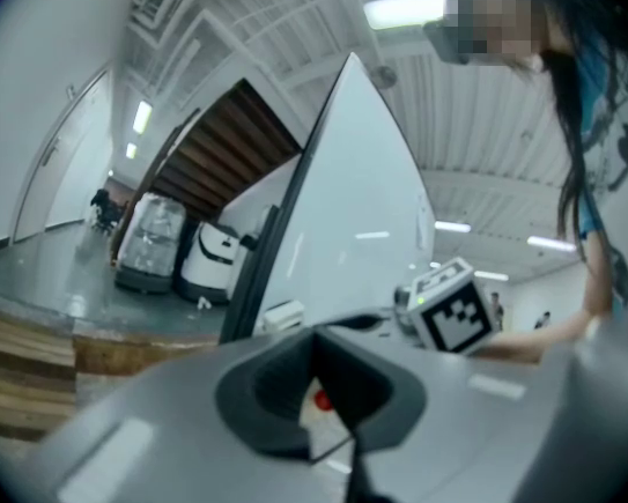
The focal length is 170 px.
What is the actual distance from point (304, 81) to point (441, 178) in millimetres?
2095

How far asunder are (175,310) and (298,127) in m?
2.520

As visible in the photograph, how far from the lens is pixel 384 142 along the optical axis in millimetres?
482

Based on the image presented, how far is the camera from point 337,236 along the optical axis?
1.141 feet

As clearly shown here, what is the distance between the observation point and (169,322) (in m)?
1.263

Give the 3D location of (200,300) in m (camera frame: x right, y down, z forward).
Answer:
(-1.270, 0.560, 1.725)

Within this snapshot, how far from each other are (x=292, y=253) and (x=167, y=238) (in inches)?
86.14

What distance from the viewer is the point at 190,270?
1.842m

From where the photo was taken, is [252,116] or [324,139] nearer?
[324,139]

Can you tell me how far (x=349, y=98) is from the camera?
349mm

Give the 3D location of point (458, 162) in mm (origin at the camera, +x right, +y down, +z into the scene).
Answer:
(1928, -1159, 1742)

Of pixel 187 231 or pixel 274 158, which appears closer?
pixel 187 231

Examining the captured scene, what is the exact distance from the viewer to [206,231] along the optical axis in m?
1.947

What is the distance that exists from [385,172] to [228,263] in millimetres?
2118

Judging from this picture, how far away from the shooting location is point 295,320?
226 mm

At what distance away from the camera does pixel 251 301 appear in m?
0.213

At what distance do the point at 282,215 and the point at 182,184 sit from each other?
3012 millimetres

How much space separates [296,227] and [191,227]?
2459 mm

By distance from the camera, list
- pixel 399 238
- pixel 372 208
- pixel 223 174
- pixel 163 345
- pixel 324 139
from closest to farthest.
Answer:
pixel 324 139 → pixel 372 208 → pixel 399 238 → pixel 163 345 → pixel 223 174

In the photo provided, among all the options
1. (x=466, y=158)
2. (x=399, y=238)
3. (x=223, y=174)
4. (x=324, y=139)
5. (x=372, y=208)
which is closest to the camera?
(x=324, y=139)

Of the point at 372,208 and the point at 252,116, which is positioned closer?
the point at 372,208

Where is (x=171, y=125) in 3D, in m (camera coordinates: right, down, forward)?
(-2.438, -2.125, 2.024)

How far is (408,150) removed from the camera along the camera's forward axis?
0.656 meters
